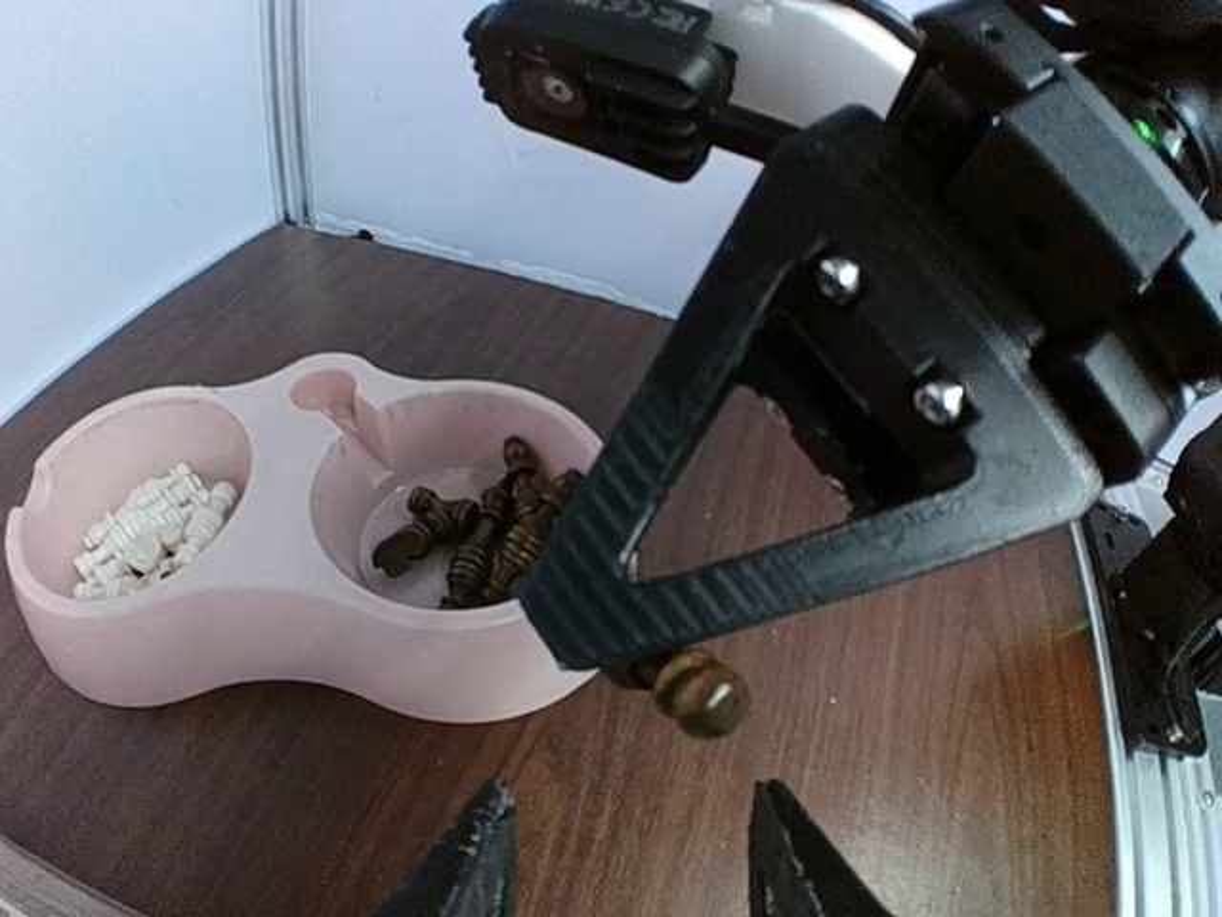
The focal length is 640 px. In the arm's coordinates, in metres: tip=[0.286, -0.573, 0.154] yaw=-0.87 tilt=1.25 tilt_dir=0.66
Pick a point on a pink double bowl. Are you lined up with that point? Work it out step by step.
Pink double bowl: at (325, 444)
Going straight down, the gripper lands: below the image
Error right in the image ≈ -0.126 m
Error up in the image ≈ 0.167 m
Image right, in the arm's axes = (cos(yaw), sin(yaw)) = (cos(-0.87), sin(-0.87)) = (0.645, -0.764)
Image up, in the arm's axes = (-sin(yaw), cos(yaw)) = (0.764, 0.645)
Move = error right × image right + error up × image up = -0.126 × (0.645, -0.764) + 0.167 × (0.764, 0.645) = (0.046, 0.204) m
Target = tip + move = (0.286, -0.573) + (0.046, 0.204) = (0.332, -0.369) m
Length of the move = √(0.046² + 0.204²) = 0.209 m
Lined up (within 0.02 m)? 0.209 ≥ 0.02, so no
